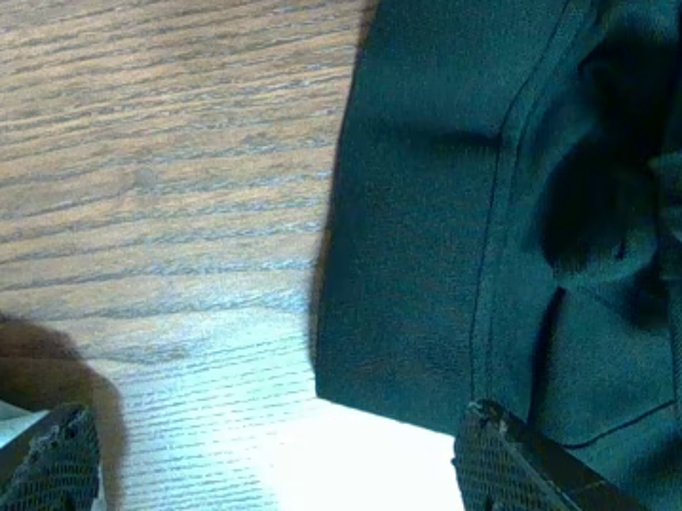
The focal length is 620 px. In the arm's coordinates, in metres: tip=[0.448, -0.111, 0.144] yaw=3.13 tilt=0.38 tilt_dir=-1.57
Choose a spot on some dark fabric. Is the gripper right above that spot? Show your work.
Dark fabric: at (587, 154)
Spot straight below the gripper: (276, 272)
Offset right in the image ≈ 0.114 m
Offset up in the image ≈ 0.047 m
Image right, in the arm's axes = (cos(yaw), sin(yaw)) = (cos(3.13), sin(3.13)) = (-1.000, 0.012)
Image up, in the arm's axes = (-sin(yaw), cos(yaw)) = (-0.012, -1.000)
Move = offset right * image right + offset up * image up = 0.114 * (-1.000, 0.012) + 0.047 * (-0.012, -1.000) = (-0.115, -0.046) m
New position = tip + move = (0.448, -0.111) + (-0.115, -0.046) = (0.333, -0.157) m
Distance to move = sqrt((-0.115)^2 + (-0.046)^2) = 0.124 m
Lined up (within 0.02 m)? 0.124 >= 0.02, so no
